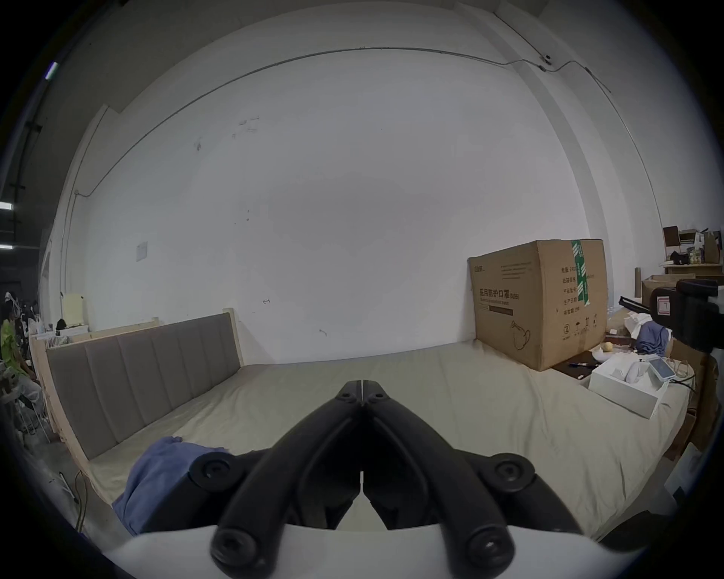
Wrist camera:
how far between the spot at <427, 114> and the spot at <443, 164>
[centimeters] 47.0 centimeters.
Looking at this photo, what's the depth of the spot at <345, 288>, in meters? 1.221 meters.
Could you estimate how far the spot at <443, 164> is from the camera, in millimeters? 1188 millimeters.
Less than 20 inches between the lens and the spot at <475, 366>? No.
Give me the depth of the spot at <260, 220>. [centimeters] 122.5 centimeters.
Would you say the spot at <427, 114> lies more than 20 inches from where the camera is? Yes.
